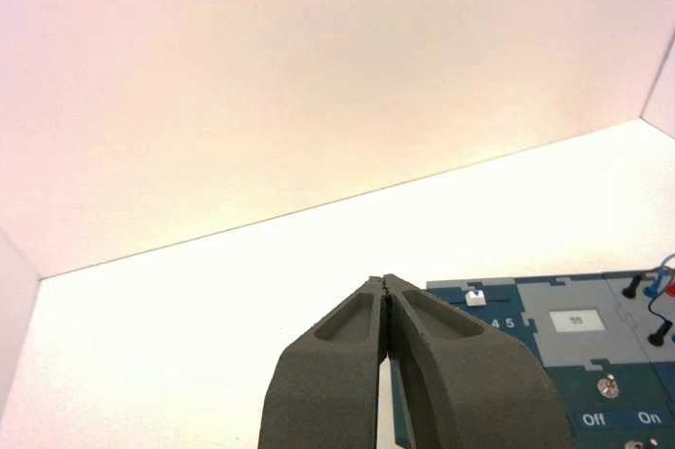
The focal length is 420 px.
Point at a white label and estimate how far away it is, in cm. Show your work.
Location: (573, 319)
Endpoints: (552, 322), (600, 320)
Size in pixels = √((600 − 552)² + (322 − 320)²) = 48 px
Actual size ≈ 4.9 cm
Depth = focal length × actual size ÷ size in pixels = 420 × 4.9 ÷ 48 = 42.9 cm
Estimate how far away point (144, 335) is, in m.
0.559
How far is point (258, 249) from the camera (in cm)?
65.2
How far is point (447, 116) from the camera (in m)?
0.678
